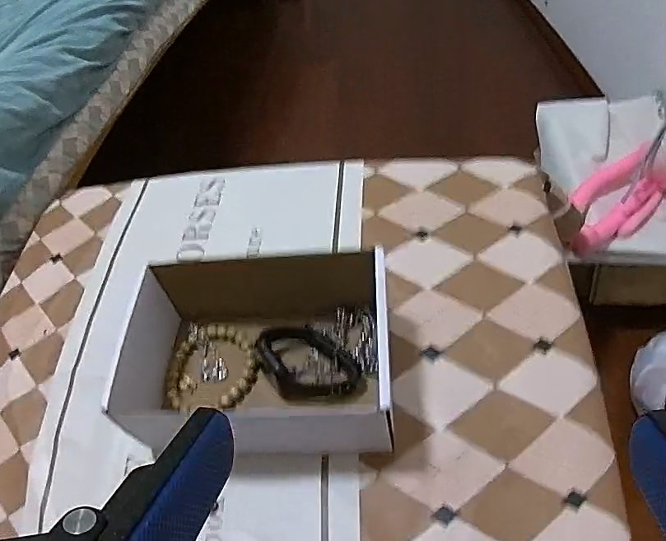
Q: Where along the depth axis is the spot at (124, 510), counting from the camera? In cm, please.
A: approx. 7.8 centimeters
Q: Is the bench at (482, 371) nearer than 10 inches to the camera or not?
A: no
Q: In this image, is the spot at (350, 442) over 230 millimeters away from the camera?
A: yes
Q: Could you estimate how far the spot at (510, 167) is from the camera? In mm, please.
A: approx. 482 millimeters
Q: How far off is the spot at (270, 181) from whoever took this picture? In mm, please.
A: approx. 513 millimeters
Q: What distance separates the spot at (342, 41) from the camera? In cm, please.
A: approx. 172.5 centimeters
